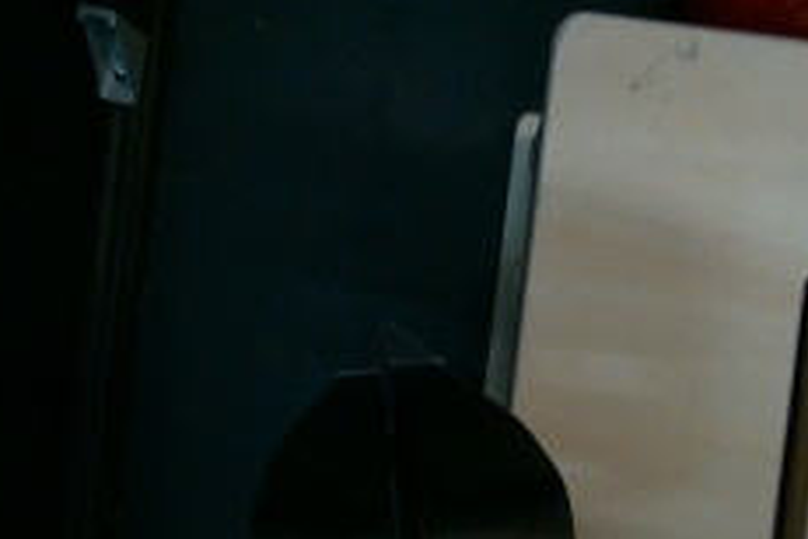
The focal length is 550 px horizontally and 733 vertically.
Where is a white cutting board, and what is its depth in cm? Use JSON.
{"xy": [673, 243], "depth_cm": 16.7}
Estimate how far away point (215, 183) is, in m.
0.322
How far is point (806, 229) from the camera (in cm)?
16.1
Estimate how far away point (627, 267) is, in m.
0.169
